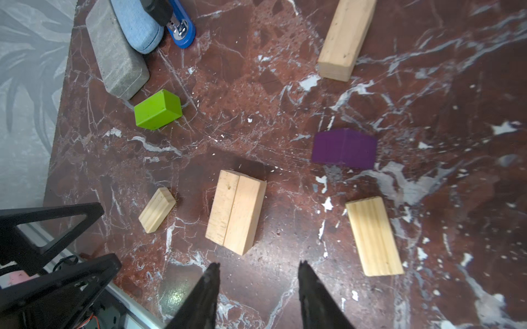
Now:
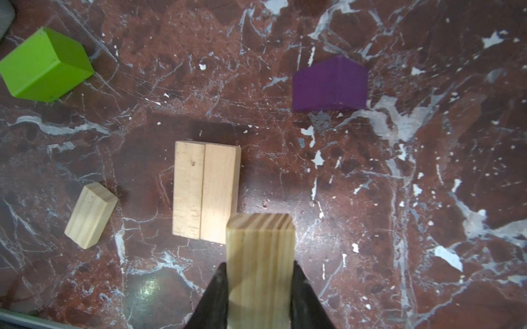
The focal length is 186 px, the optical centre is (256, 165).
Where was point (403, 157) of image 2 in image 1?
[407, 219]
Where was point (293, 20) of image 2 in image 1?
[319, 95]
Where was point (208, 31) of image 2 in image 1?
[258, 97]
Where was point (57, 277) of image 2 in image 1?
[124, 249]
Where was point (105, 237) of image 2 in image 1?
[161, 228]
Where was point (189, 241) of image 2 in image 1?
[216, 248]
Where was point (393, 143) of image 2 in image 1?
[398, 204]
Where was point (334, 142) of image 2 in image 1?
[343, 193]
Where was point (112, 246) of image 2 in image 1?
[164, 237]
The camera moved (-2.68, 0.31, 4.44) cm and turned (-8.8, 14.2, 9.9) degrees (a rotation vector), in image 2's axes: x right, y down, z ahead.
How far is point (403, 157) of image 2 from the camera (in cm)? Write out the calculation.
Match in image 1: (407, 219)
Lens distortion: small
With the camera's turn undone = (407, 219) rotated by (8.8, -14.2, -9.9) degrees = (344, 165)
Parallax in x = 344 - 403 = -59 px
Pixels from centre = 344 - 256 = 88 px
Depth = (focal length · move right - pixels from centre · move ahead) / parallax = (186 · (-2.68) - 88 · 4.44) / (-59) = (-498.48 - 390.72) / (-59) = -889.2 / (-59) = 15.1 cm
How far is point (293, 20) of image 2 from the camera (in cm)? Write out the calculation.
Match in image 1: (319, 95)
Lens distortion: small, but non-square pixels can throw off triangulation
Depth ≈ 15.0 cm
